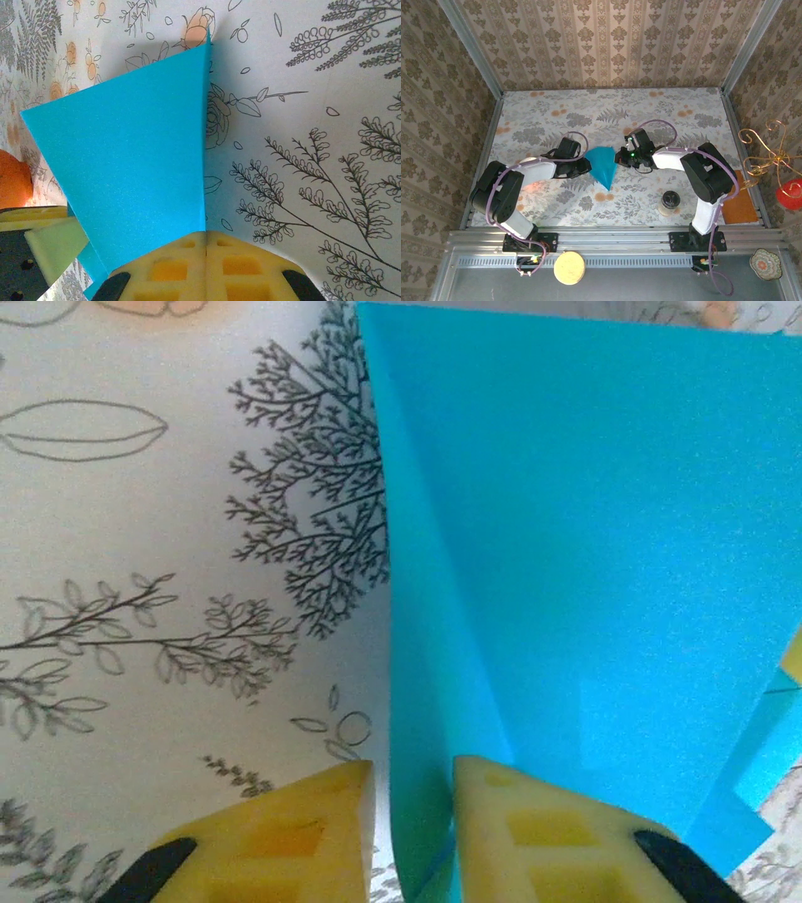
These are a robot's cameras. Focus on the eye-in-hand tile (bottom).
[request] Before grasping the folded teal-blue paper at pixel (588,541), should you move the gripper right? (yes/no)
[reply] Yes
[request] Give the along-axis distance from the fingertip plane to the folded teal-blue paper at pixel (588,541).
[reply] 31 millimeters
